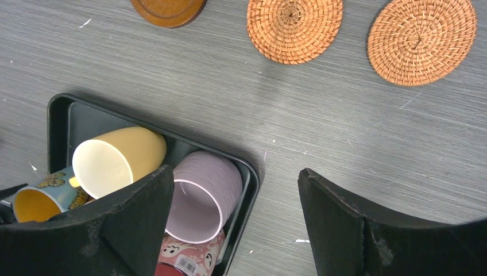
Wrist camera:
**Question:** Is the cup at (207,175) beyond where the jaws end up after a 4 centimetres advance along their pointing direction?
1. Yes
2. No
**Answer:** 1

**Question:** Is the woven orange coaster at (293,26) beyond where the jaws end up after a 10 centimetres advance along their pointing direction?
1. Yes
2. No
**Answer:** 1

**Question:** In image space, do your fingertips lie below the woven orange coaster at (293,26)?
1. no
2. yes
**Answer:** 2

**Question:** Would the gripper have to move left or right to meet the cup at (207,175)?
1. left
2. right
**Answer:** 1

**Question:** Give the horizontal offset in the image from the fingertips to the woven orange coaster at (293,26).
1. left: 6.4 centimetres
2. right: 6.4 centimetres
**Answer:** 2

